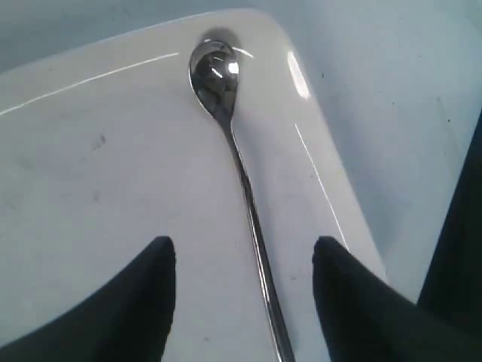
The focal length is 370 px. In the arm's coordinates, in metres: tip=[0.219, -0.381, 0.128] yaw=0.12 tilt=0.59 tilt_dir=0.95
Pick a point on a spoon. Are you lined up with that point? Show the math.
Spoon: pixel (246, 197)
Going straight down, the gripper lands at: (173, 231)
Offset right in the image ≈ 0.044 m
Offset up in the image ≈ 0.019 m
Image right, in the arm's axes = (cos(yaw), sin(yaw)) = (cos(0.12), sin(0.12)) = (0.993, 0.120)
Image up, in the arm's axes = (-sin(yaw), cos(yaw)) = (-0.120, 0.993)
Move = offset right · image right + offset up · image up = 0.044 · (0.993, 0.120) + 0.019 · (-0.120, 0.993) = (0.041, 0.024) m
Target = tip + move = (0.219, -0.381) + (0.041, 0.024) = (0.260, -0.357) m
Length of the move = √(0.041² + 0.024²) = 0.048 m
Lined up (within 0.02 m)? 0.048 ≥ 0.02, so no
